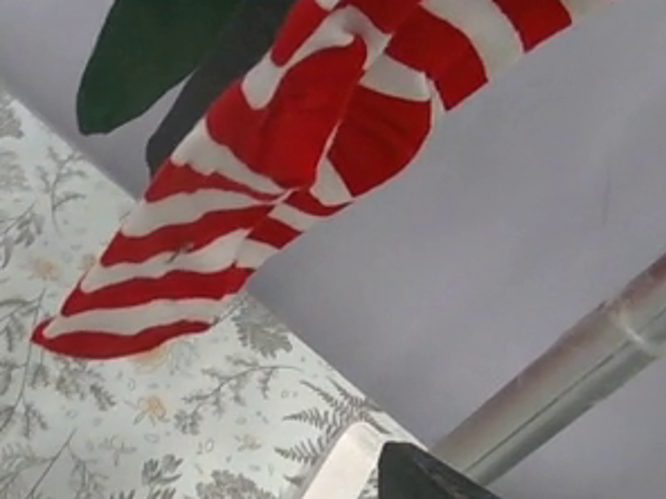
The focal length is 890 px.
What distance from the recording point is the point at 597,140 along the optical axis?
0.572 meters

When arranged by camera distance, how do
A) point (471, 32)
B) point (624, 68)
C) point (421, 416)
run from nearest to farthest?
point (471, 32) → point (624, 68) → point (421, 416)

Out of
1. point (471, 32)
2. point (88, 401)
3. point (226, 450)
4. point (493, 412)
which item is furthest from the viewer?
point (226, 450)

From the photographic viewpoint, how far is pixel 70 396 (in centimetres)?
46.2

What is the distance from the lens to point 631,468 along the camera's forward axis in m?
0.654

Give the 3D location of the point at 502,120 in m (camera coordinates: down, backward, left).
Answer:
(-0.078, -0.582, -0.102)

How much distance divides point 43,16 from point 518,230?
365 millimetres

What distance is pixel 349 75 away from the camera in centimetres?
20.8

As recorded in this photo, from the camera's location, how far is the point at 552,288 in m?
0.615

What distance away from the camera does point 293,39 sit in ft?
0.673

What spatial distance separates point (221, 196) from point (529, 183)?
38.6 centimetres

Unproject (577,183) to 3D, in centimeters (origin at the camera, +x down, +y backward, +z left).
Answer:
(-3.9, -58.5, -14.7)

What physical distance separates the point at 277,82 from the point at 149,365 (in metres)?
0.341

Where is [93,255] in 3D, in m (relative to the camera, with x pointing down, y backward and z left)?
(0.003, -0.555, 0.153)

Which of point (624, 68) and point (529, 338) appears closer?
point (624, 68)

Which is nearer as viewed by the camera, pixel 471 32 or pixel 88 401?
pixel 471 32

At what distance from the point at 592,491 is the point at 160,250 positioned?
20.01 inches

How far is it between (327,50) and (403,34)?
2.9 centimetres

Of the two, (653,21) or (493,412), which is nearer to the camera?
(493,412)

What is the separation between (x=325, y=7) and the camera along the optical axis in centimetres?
20.0

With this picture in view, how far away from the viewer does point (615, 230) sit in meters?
0.590

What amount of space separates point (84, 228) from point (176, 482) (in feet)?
0.620

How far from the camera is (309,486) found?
50.2 centimetres
